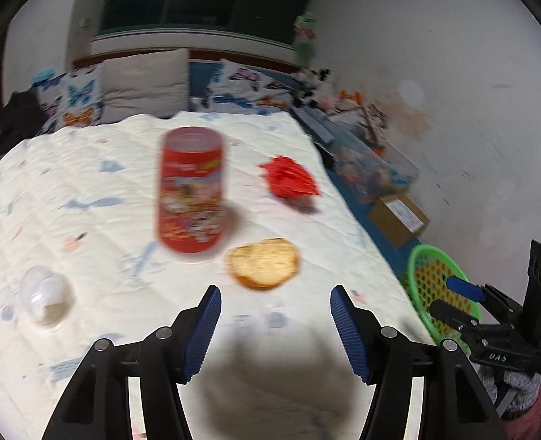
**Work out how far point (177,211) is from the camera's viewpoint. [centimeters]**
It's roughly 18.0 cm from the lens.

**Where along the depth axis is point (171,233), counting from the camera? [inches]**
It's roughly 7.7 in from the lens.

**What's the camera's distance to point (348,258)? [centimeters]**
Approximately 28.0 cm.

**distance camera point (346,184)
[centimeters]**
105.9 cm or so.

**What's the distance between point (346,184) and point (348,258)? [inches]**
Roughly 33.7 in in a straight line.

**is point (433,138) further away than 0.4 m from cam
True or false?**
True.

